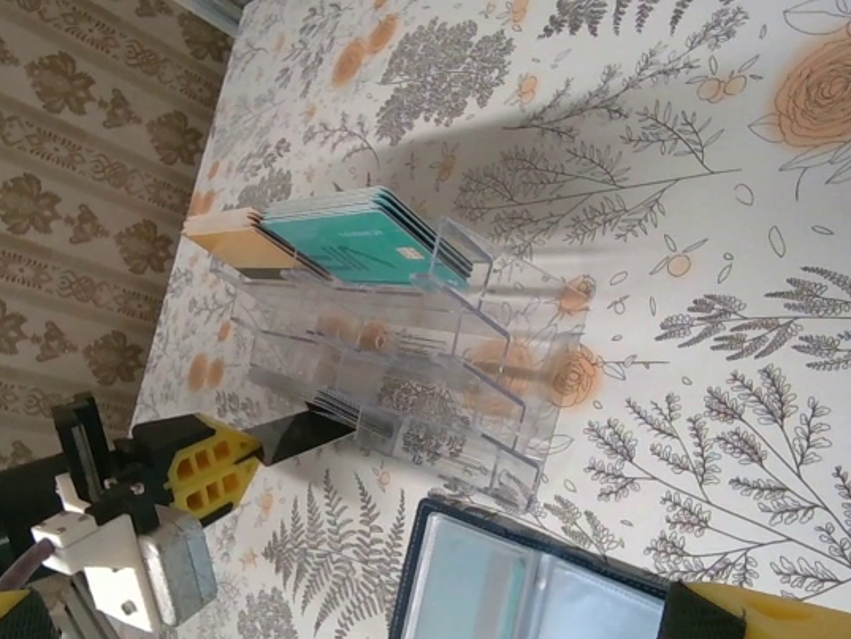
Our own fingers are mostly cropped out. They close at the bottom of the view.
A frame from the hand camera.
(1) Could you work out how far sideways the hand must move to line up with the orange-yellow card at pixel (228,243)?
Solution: 0.06 meters to the left
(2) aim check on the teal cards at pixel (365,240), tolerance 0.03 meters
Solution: yes
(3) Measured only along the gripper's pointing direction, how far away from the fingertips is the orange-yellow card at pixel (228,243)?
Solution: 0.25 meters
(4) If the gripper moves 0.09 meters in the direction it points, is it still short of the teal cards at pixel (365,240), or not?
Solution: yes
